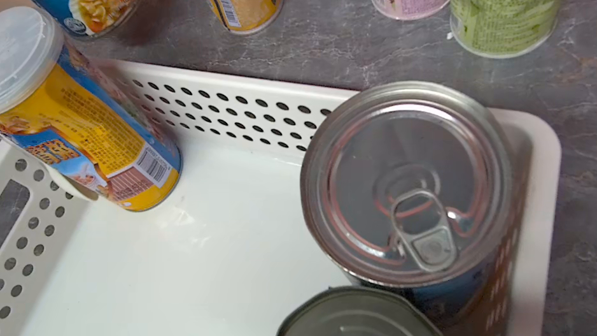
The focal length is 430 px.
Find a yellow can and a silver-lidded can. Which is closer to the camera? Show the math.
Yellow can: pixel (20, 78), depth ~ 22.3 cm
Silver-lidded can: pixel (406, 166), depth ~ 17.9 cm
Comparison: 17.9 < 22.3
Closer to the camera: silver-lidded can
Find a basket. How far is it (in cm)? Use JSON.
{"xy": [45, 301], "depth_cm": 32.8}
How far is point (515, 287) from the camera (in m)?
0.172
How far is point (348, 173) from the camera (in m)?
0.185
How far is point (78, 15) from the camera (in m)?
0.332
